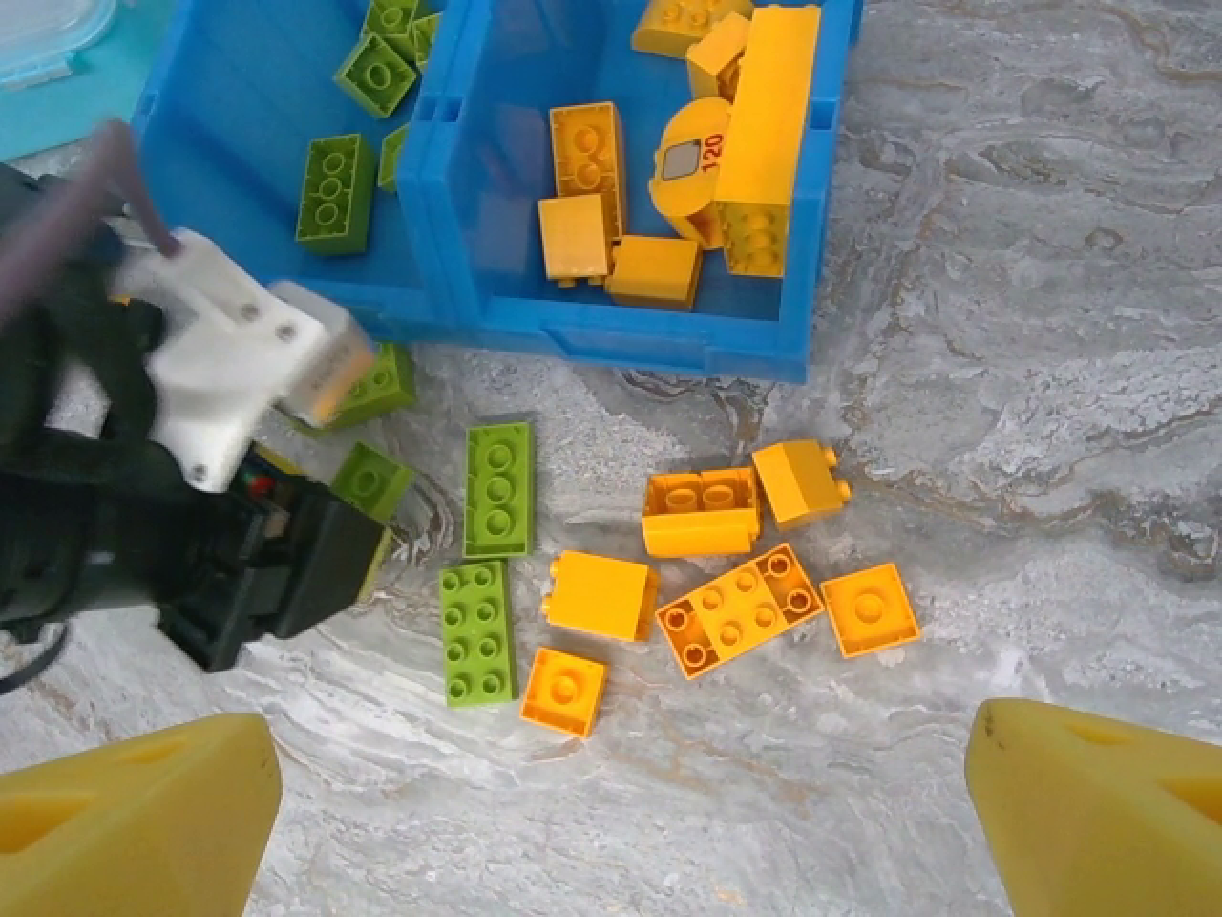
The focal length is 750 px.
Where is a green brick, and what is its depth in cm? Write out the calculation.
Location: (478, 629)
Endpoints: (474, 564), (482, 704)
Span in pixels = sqrt((482 - 474)**2 + (704 - 564)**2) = 140 px
Physical span ~ 6.2 cm
Depth = focal length * physical span / span in pixels = 750 * 6.2 / 140 = 33.2 cm
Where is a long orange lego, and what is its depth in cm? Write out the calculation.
Location: (766, 597)
Endpoints: (671, 646), (806, 575)
Span in pixels = sqrt((806 - 671)**2 + (646 - 575)**2) = 153 px
Physical span ~ 6.4 cm
Depth = focal length * physical span / span in pixels = 750 * 6.4 / 153 = 31.4 cm
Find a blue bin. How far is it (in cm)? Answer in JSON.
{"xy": [243, 94], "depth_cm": 37.0}
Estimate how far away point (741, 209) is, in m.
0.308
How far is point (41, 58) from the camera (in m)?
0.425
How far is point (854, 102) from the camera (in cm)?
37.6
